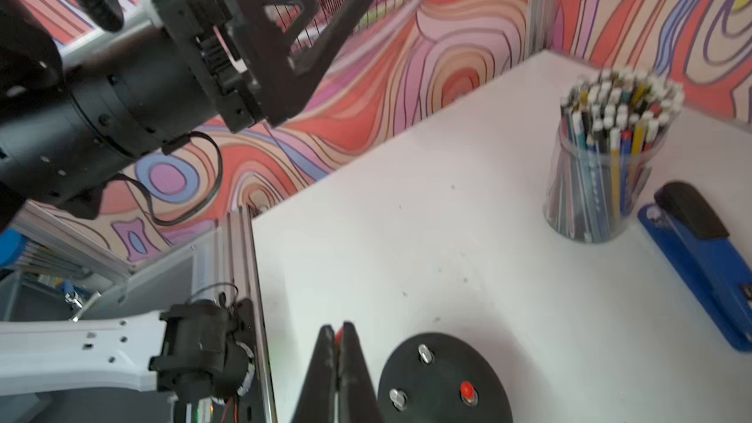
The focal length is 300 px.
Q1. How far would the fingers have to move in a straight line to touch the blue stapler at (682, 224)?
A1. Close to 431 mm.

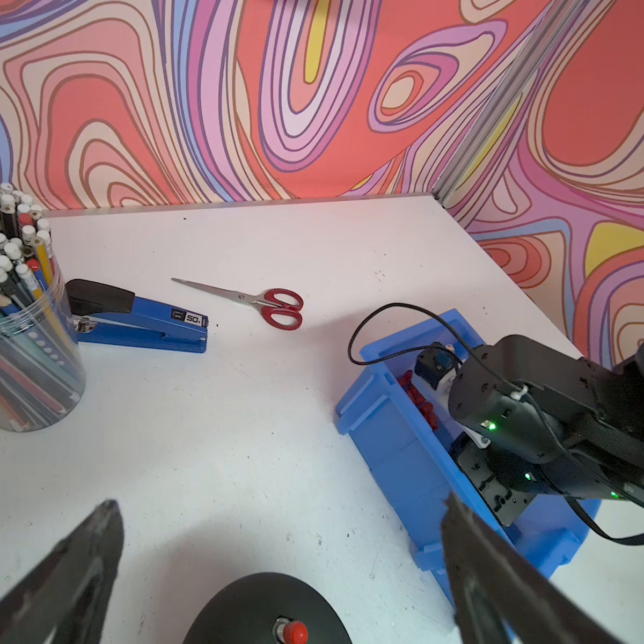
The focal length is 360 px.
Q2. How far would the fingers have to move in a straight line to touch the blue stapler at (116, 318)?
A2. Close to 326 mm.

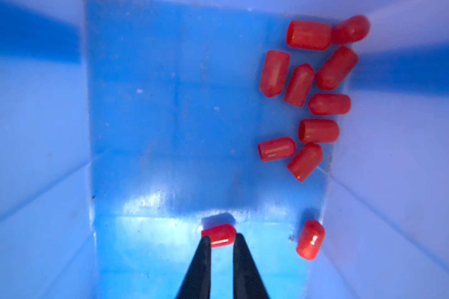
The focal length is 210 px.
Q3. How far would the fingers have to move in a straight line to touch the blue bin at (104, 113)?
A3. Close to 82 mm.

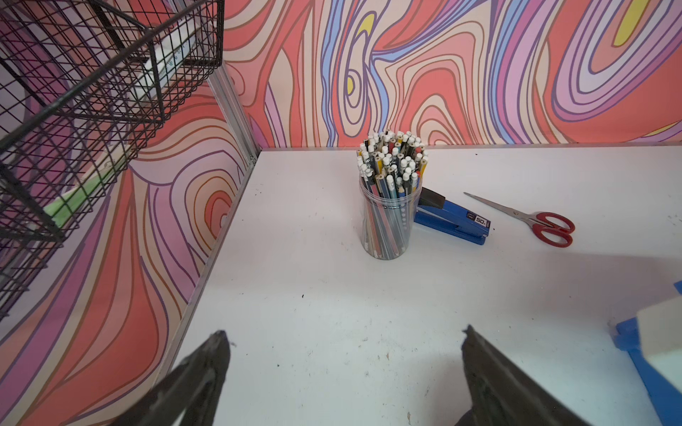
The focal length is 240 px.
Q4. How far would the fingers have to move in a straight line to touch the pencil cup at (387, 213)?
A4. Close to 236 mm.

